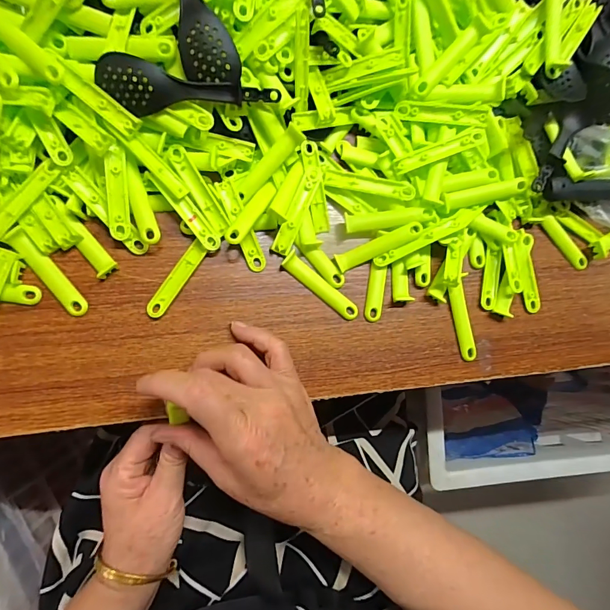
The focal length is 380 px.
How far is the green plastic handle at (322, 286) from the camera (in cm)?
31.9
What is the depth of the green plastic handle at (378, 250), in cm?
32.1
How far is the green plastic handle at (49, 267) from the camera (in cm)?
28.7
